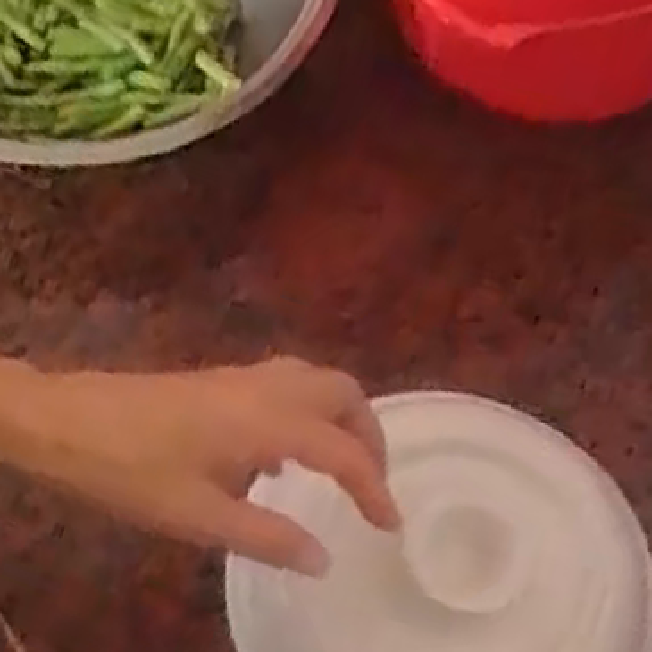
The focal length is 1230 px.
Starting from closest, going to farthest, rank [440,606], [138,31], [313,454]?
[313,454] → [440,606] → [138,31]

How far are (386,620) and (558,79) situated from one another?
0.309 metres

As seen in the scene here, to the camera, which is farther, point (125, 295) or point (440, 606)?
point (125, 295)

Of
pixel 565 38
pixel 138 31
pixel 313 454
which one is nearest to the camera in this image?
pixel 313 454

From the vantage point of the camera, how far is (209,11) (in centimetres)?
69.7

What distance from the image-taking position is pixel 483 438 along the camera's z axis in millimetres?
566

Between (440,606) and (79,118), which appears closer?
(440,606)

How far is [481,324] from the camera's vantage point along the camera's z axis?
2.202ft

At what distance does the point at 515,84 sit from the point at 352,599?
305 millimetres

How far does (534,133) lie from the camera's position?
71.6 cm

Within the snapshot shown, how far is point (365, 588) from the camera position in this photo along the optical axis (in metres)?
0.519

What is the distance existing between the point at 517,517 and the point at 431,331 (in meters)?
0.164

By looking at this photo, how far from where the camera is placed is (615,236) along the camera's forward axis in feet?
2.285

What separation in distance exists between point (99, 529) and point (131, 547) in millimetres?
18

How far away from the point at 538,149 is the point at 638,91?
2.29 inches

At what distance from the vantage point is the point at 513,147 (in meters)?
0.710

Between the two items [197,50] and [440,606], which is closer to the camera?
[440,606]

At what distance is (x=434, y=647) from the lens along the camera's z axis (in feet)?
1.687

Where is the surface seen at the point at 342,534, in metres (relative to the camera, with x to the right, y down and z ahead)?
(0.007, 0.088, 0.518)

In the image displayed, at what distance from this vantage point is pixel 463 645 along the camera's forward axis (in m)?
0.511

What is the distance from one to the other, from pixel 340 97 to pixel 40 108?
168mm

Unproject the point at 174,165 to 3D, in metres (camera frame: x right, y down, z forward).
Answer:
(-0.083, -0.087, 0.675)

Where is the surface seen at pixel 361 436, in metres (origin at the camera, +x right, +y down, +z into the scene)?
(0.014, 0.043, 0.478)
